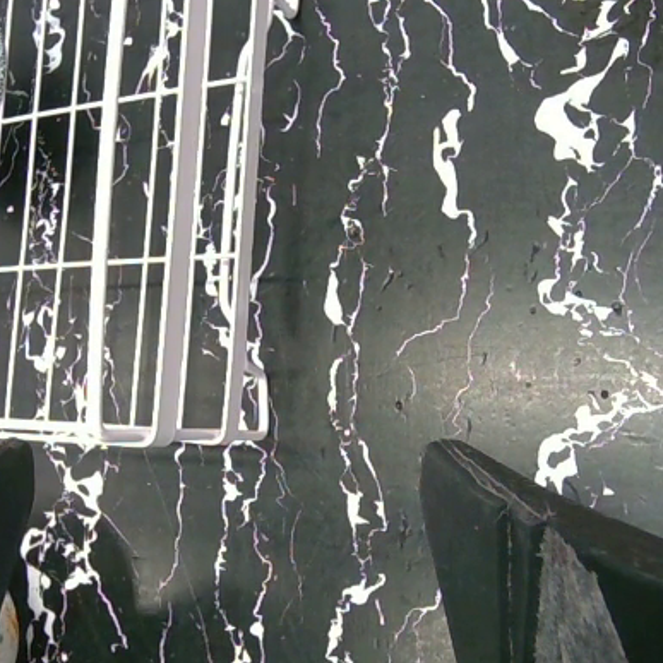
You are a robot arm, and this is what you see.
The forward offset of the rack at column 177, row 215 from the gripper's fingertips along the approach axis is 4.8 in.
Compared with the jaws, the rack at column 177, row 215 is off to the left.
